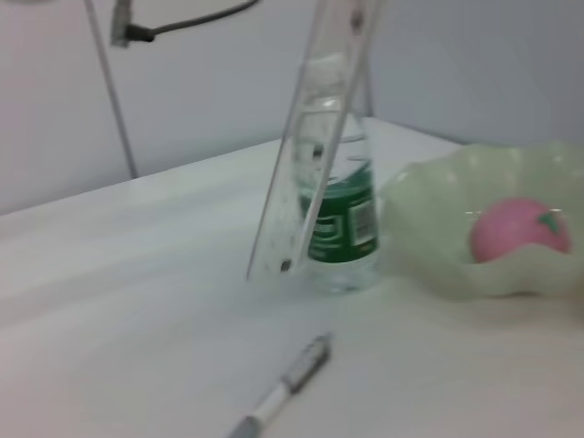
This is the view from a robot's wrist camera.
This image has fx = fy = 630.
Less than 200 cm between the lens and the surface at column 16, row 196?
yes

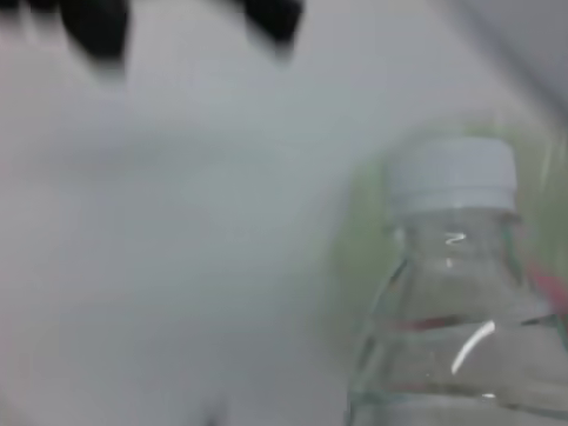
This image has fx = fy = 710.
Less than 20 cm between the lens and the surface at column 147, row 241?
no

